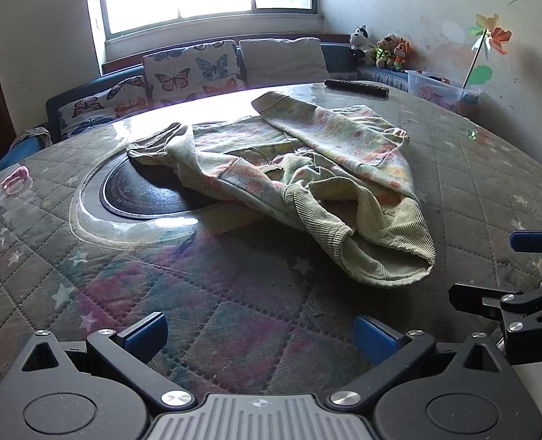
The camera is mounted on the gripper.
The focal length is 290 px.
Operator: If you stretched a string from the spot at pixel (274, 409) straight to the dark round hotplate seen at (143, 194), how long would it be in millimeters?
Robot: About 294mm
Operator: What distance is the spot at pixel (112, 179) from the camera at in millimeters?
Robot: About 342mm
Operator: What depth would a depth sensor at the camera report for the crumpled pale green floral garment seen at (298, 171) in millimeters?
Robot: About 272mm
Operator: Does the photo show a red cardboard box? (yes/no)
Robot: No
